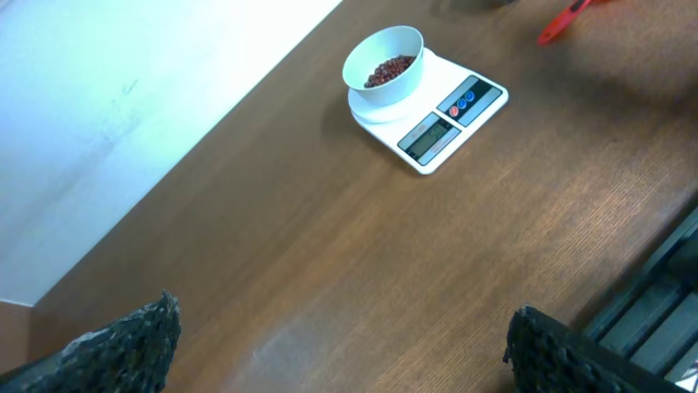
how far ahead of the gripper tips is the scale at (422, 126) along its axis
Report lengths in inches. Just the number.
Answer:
15.7
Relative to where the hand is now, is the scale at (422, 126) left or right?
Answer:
right
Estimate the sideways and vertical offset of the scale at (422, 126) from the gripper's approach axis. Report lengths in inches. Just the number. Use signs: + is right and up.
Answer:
(3.8, -2.0)
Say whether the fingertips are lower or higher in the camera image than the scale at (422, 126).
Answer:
lower
